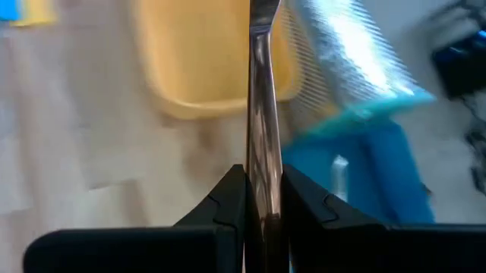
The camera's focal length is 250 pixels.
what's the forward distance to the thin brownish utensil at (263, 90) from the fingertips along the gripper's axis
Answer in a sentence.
In the pointing direction, the distance still to close between the jaws and the thin brownish utensil at (263, 90) is 0.9 cm.

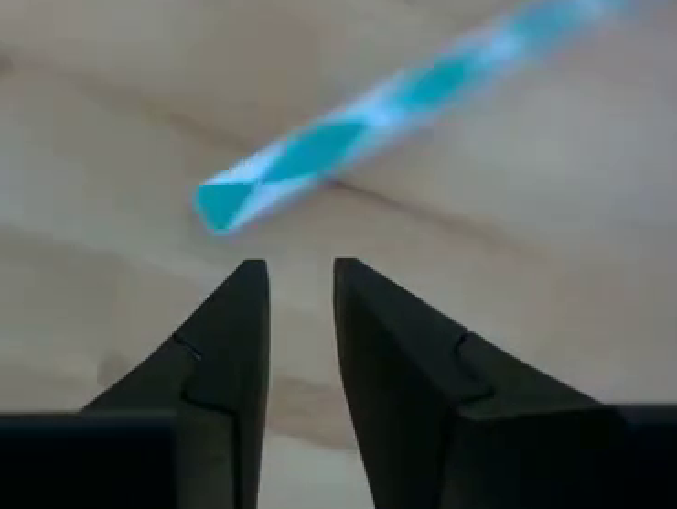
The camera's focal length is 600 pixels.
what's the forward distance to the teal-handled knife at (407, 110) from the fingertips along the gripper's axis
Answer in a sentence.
In the pointing direction, the distance still to close between the jaws and the teal-handled knife at (407, 110) is 6.1 cm.

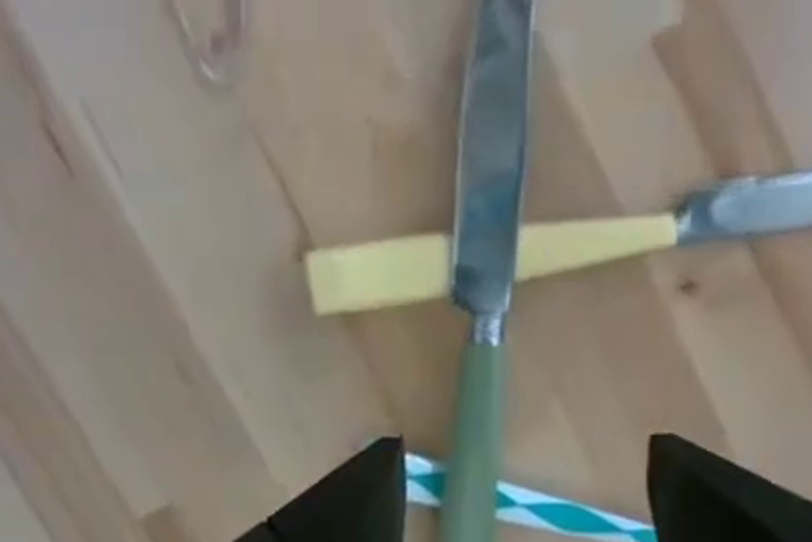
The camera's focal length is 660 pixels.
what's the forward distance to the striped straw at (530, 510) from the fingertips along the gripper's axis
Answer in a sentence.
In the pointing direction, the distance still to close between the jaws and the striped straw at (530, 510) is 8.3 cm.

